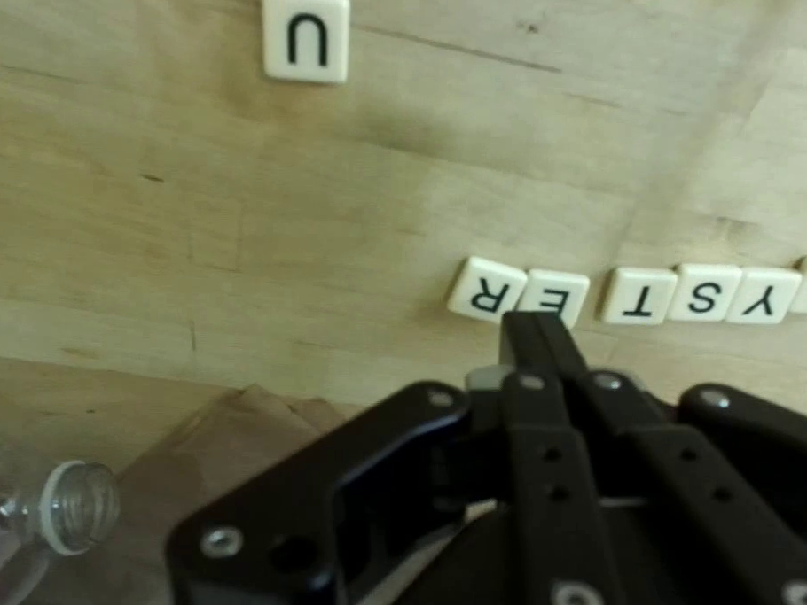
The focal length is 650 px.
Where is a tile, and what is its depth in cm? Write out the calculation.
Location: (304, 14)
Opposite edges: (263, 34), (348, 37)
Apparent span = √((348 - 263)² + (37 - 34)²) = 85 px
Physical span ≈ 1.9 cm
Distance from the camera = focal length · physical span / apparent span = 650 · 1.9 / 85 = 14.5 cm
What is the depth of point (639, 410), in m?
0.118
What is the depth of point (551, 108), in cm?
16.2
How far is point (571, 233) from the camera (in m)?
0.184
